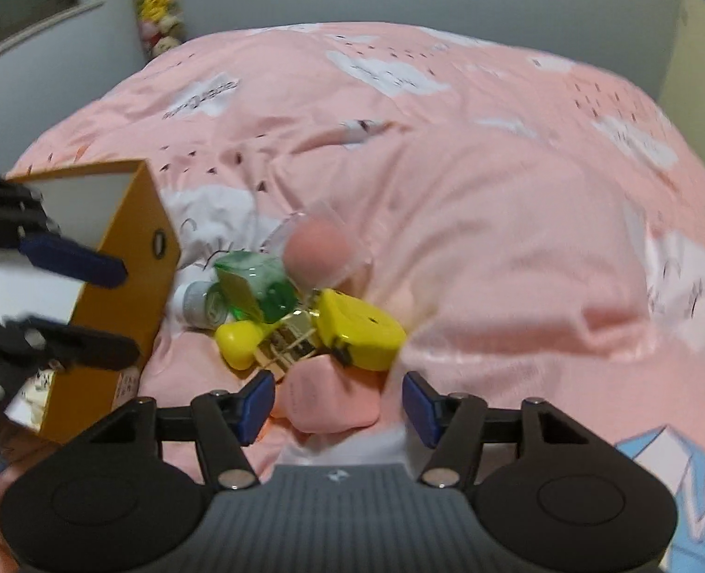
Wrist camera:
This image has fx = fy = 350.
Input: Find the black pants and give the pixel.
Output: This photo doesn't show any black pants.
Input: Tell me how far into the scene the open orange cardboard box sits, measured from the camera. I need it in inches. Answer in a sentence.
Output: I'd estimate 8.4 inches.
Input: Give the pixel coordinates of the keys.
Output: I can't spot any keys.
Input: Depth check: which is nearer the camera, the pink puff or the spot at (410, 437)? Tell me briefly.
Output: The spot at (410, 437), I think.
Input: How far off is the spot at (304, 335) from whoever took this picture? I need it in inches. Answer in a sentence.
Output: I'd say 8.5 inches.
Input: camera to the spot at (440, 204) distance pls
I need it in inches. Tell me briefly.
Output: 9.0 inches.
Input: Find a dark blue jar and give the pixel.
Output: There isn't a dark blue jar in this view.
